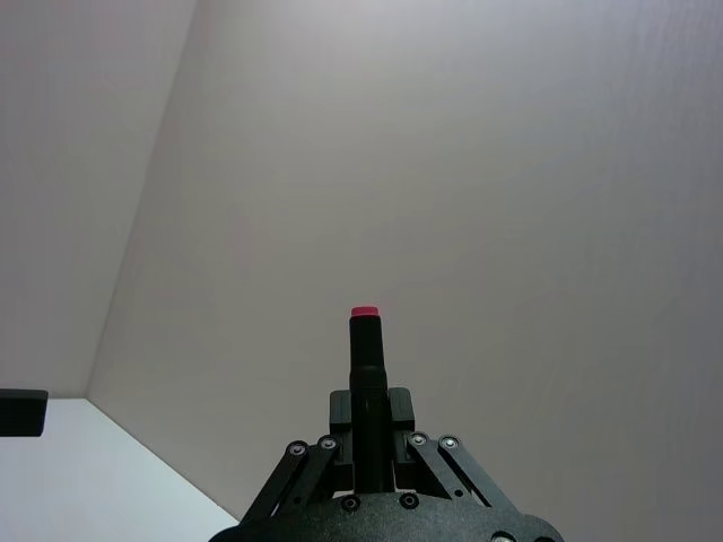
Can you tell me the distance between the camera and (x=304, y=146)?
1.845 feet

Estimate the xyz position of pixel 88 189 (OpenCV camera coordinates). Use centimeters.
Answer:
(-41.5, -12.7, 67.9)

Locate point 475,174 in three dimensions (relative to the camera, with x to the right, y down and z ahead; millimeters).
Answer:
(112, -93, 427)

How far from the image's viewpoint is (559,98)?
0.391m

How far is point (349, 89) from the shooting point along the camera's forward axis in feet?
1.752

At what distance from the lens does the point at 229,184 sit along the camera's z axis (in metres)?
0.635

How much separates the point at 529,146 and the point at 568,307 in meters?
0.150

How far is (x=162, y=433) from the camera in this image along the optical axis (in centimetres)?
63.3

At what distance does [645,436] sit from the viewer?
313 millimetres

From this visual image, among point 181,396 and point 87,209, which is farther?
point 87,209

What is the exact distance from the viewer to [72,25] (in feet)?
1.956

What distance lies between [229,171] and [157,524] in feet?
1.479

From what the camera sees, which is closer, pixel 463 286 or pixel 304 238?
pixel 463 286

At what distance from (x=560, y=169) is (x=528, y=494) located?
0.269 meters

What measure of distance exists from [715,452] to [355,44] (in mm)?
526

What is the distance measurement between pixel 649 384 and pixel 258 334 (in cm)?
41.1

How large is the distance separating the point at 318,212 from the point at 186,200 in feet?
0.898

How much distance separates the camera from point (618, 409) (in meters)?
0.325

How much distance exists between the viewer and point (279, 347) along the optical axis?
534 millimetres

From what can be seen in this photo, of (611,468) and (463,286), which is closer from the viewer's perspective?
(611,468)

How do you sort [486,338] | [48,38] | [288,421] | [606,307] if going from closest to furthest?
[606,307], [486,338], [288,421], [48,38]

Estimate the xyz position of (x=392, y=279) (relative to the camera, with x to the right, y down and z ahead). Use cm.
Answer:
(3.5, 0.8, 46.2)

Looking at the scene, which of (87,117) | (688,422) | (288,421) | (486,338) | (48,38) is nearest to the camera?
(688,422)
